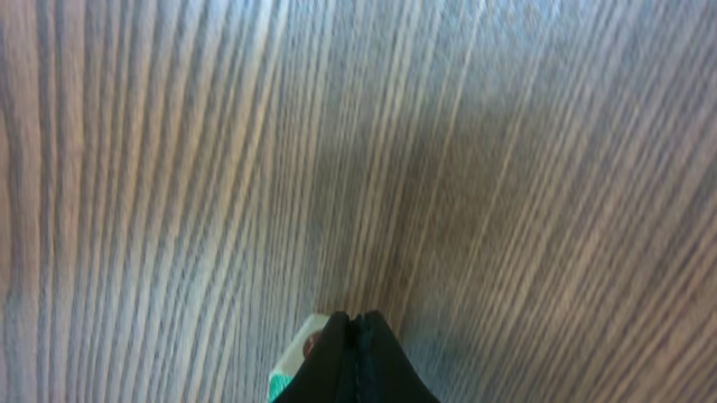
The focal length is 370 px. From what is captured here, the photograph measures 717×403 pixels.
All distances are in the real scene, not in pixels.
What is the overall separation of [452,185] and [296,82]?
5.4 cm

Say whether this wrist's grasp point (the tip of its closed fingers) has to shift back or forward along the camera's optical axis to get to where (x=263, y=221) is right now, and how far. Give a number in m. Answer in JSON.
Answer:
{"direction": "forward", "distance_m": 0.026}

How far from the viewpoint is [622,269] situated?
0.319 ft

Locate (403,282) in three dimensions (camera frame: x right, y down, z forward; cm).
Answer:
(1.4, 2.5, 11.4)

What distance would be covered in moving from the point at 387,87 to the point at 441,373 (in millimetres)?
92

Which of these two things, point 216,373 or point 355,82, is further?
point 216,373

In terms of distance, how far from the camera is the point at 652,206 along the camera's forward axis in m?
0.091

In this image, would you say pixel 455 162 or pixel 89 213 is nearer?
pixel 455 162

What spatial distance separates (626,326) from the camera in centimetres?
10.1

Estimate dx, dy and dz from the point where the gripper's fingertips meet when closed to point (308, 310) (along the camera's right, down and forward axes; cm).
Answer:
(-1.7, 0.4, 3.1)

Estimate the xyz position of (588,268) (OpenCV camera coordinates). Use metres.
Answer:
(0.063, 0.018, 0.099)

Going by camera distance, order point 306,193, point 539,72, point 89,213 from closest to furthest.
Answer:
point 539,72 < point 306,193 < point 89,213

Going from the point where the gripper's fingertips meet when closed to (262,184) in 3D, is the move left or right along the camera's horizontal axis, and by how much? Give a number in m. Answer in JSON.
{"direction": "left", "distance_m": 0.030}

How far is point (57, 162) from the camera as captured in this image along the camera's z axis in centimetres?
14.0

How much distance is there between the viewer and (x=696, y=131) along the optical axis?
0.085m

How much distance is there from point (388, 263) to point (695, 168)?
3.22 inches

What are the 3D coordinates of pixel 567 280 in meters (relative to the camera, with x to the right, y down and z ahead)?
(0.059, 0.022, 0.102)

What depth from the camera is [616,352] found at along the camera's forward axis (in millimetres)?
103

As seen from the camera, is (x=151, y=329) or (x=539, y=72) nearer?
(x=539, y=72)

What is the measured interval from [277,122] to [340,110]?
2.1 centimetres

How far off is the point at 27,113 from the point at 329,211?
0.407 ft

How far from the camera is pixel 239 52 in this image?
4.27 inches

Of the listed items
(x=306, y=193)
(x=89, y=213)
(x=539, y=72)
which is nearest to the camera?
(x=539, y=72)

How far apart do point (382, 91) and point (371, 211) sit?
0.035 meters

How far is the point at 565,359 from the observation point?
0.108m

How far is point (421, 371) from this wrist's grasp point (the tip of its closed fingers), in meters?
0.041

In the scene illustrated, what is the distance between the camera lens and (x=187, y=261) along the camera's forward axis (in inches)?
5.30
